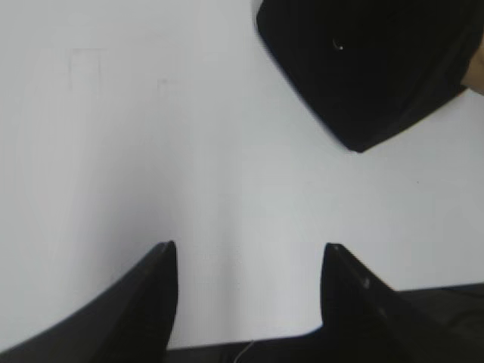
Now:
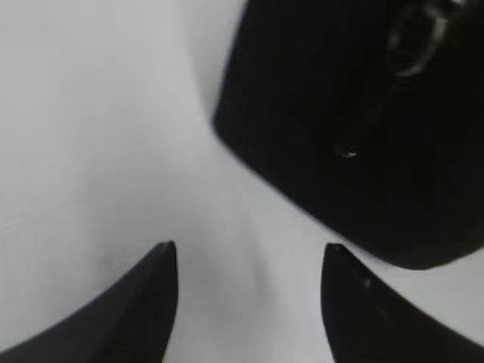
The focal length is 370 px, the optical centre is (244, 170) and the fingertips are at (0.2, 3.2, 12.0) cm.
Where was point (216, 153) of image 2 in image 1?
[253, 50]
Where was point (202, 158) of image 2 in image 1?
[241, 51]
